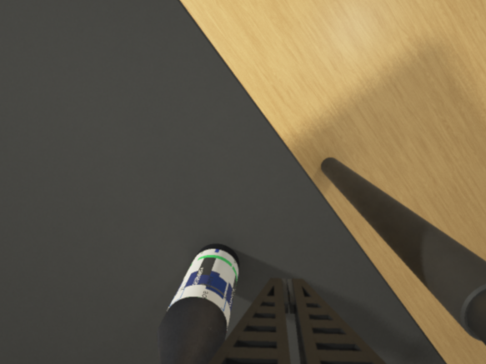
Input: So how far is the bottle seen at (x=195, y=320) from the spot at (x=295, y=73)? Reply in plain English.
Output: Roughly 45.1 inches.
Input: closest to cam between the bottle seen at (x=195, y=320) and the spot at (x=295, y=73)? Reply in plain English.
Output: Pretty sure it's the bottle seen at (x=195, y=320).
Input: What's the camera's distance to the spot at (x=222, y=145)? Reply in plain English.
Output: 12.8 inches from the camera.
Input: What distance is the spot at (x=237, y=35) from the camera at? Reply in plain English.
Output: The camera is 45.3 inches from the spot at (x=237, y=35).
Input: what is the distance from camera to the spot at (x=351, y=157) minus the distance to the spot at (x=62, y=100)
Reply in plain English.
Output: 35.4 inches farther.
Input: So how far away from us is the spot at (x=200, y=227) in this picture? Reply in plain English.
Output: Estimated at 13.9 inches.
